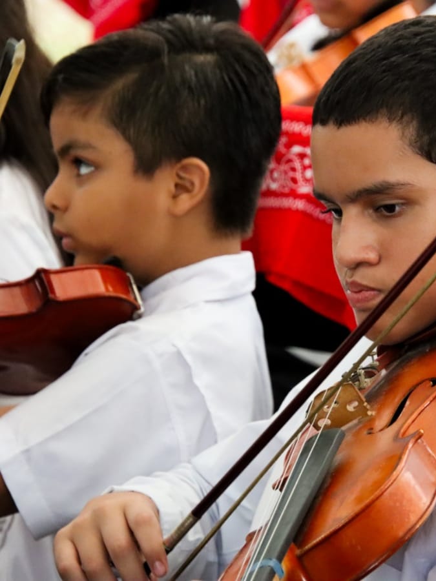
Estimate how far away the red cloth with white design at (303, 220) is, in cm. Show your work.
Edges: (285, 106), (328, 319)
True size ≈ 16.1 cm
Size in the image = √((328 − 285)² + (319 − 106)²) = 217 px
Focal length ≈ 4370 px
Depth = focal length × true size ÷ size in the image = 4370 × 16.1 ÷ 217 = 324.2 cm
